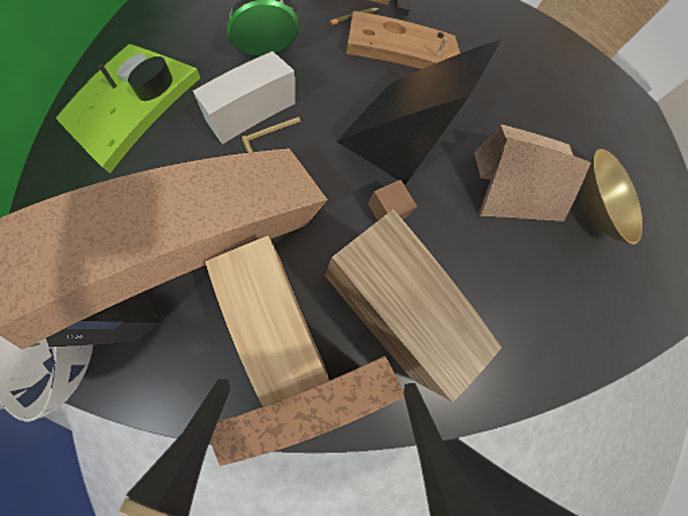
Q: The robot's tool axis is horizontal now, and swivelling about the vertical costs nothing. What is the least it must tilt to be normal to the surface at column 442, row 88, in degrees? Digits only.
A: 32
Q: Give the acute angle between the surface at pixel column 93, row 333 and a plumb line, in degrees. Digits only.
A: 0
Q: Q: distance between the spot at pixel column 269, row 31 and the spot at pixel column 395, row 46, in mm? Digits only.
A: 158
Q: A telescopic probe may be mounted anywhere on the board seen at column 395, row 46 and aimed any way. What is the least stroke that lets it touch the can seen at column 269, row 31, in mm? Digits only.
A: 63
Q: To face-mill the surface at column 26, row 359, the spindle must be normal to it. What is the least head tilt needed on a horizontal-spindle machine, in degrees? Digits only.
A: 30
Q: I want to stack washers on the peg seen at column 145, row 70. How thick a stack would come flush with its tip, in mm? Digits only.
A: 29
